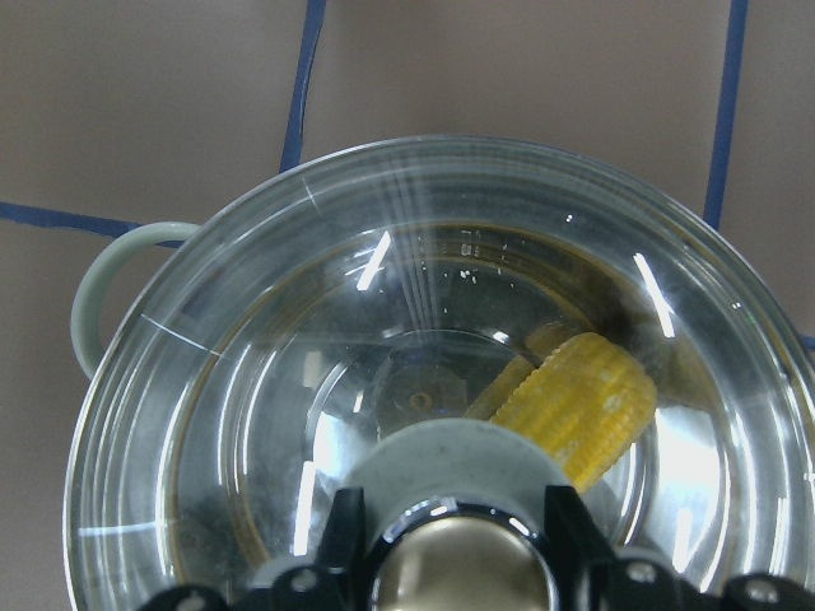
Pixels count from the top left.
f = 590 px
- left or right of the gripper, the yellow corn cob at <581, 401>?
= right
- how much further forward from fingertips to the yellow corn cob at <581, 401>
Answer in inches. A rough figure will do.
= 3
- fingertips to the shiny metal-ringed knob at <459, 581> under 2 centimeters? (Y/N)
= N.
